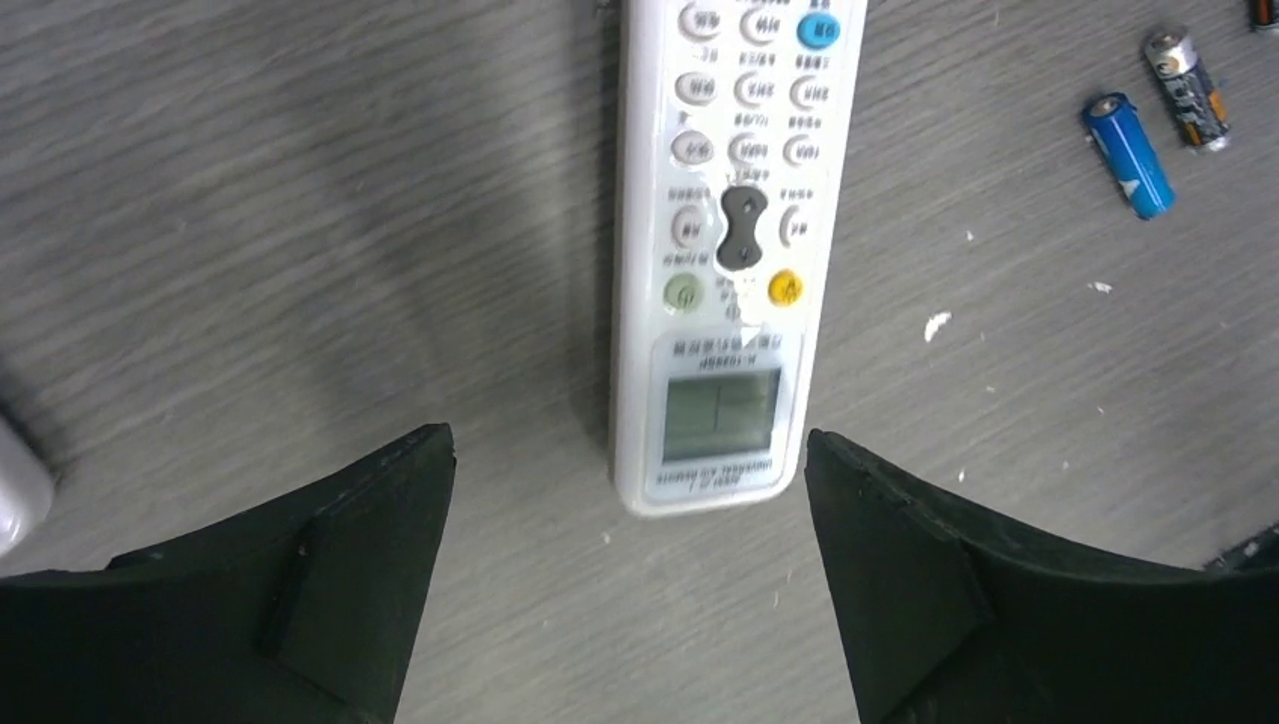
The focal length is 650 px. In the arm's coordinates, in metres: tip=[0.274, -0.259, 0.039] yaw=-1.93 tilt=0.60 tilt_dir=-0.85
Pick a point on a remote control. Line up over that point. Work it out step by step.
Remote control: pixel (739, 68)
Where the gripper would land: (620, 437)
Gap right in the image ≈ 0.023 m
Gap up in the image ≈ 0.079 m
Image right, in the arm's axes = (cos(yaw), sin(yaw)) = (cos(-1.93), sin(-1.93)) = (-0.352, -0.936)
Image up, in the arm's axes = (-sin(yaw), cos(yaw)) = (0.936, -0.352)
Move = gap right × image right + gap up × image up = 0.023 × (-0.352, -0.936) + 0.079 × (0.936, -0.352) = (0.066, -0.049) m
Target = tip + move = (0.274, -0.259) + (0.066, -0.049) = (0.340, -0.308) m
Length of the move = √(0.066² + (-0.049)²) = 0.082 m
Lined up before moving (within 0.02 m)? 0.082 ≥ 0.02, so no
